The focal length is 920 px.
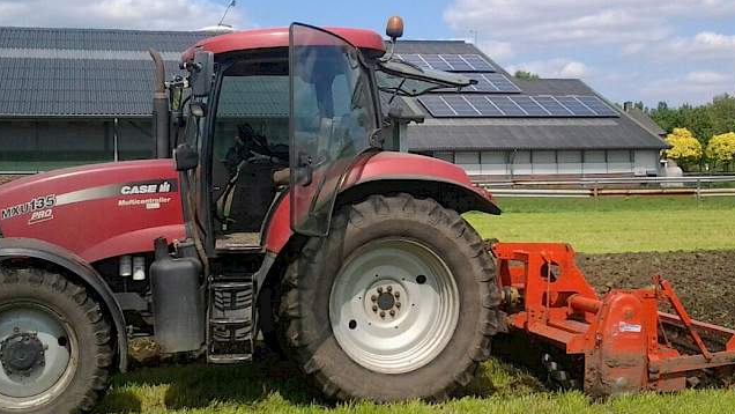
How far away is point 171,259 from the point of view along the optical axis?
5.50 metres

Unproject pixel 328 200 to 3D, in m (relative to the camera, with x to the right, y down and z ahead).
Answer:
(-0.23, -0.04, 5.41)

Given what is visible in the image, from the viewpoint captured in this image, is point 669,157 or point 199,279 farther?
point 669,157

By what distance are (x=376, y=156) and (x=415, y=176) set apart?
0.97 feet

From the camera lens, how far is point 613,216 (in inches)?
955

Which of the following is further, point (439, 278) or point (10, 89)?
point (10, 89)

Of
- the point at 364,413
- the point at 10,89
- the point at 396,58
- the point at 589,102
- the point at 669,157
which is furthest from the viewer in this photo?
the point at 669,157

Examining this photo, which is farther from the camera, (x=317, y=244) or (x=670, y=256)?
(x=670, y=256)

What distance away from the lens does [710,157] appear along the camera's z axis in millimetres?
73039

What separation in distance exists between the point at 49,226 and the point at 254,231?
123 cm

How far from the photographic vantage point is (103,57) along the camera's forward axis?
32330mm

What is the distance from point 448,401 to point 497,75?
39.4 meters

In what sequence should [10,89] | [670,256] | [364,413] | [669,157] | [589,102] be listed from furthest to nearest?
1. [669,157]
2. [589,102]
3. [10,89]
4. [670,256]
5. [364,413]

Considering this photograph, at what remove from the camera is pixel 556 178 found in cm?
3784

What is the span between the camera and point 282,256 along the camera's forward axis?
5654 mm

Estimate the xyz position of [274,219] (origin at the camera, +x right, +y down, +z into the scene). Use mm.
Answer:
(-567, 73, 5598)

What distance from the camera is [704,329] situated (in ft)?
20.5

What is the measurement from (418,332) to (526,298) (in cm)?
110

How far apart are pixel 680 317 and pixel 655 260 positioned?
23.7 feet

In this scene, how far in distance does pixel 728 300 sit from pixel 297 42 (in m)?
5.85

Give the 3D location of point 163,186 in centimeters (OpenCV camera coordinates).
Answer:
(-127, -13, 573)

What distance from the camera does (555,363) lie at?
6.03 m

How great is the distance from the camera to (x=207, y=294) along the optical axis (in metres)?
5.52
